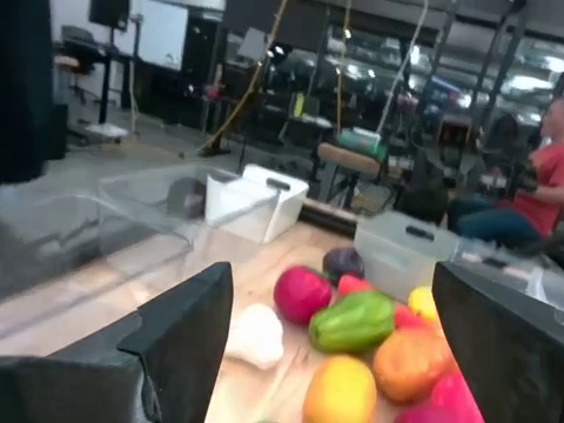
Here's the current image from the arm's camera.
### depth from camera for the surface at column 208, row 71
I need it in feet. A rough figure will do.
About 14 ft.

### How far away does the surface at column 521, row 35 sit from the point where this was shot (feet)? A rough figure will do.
About 11 ft.

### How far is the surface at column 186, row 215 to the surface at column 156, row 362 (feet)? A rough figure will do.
About 2 ft.

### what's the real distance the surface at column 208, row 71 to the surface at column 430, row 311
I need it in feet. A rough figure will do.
About 14 ft.

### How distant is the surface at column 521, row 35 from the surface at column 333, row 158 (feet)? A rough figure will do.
About 8 ft.

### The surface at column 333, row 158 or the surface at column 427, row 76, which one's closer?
The surface at column 333, row 158.

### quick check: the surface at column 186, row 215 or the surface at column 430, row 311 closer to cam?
The surface at column 430, row 311.

